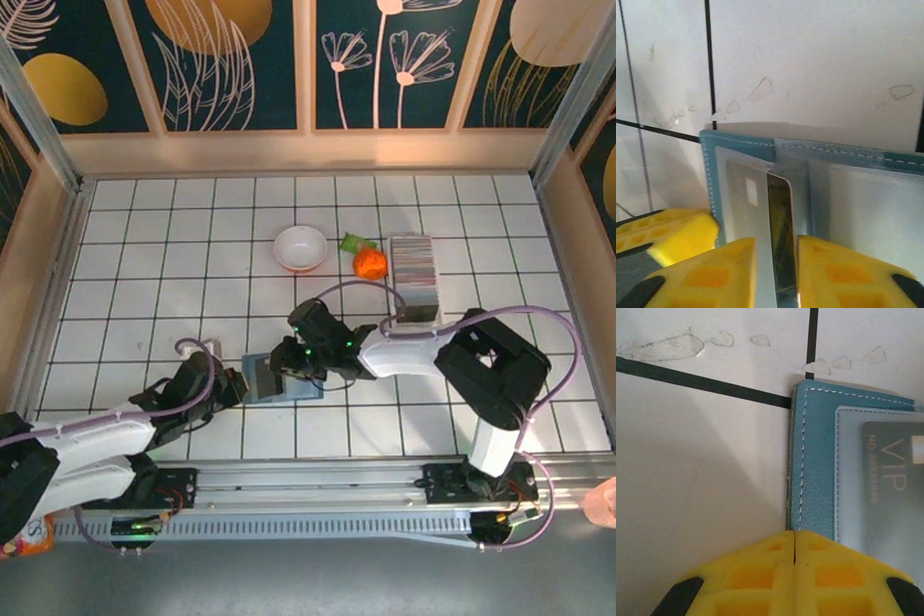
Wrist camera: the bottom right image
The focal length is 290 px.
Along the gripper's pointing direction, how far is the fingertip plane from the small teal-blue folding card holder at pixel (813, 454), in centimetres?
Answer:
1.7 cm
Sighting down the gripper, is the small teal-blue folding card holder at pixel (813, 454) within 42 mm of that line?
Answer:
Yes
